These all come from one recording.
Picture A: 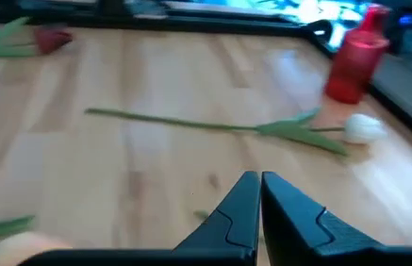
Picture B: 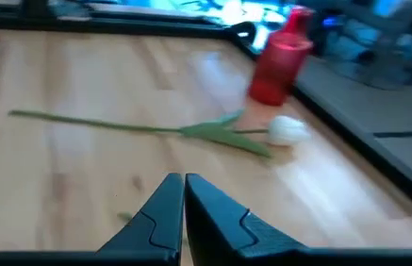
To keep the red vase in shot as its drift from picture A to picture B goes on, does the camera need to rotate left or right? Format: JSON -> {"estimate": "left"}
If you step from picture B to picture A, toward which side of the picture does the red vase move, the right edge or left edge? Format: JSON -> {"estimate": "right edge"}
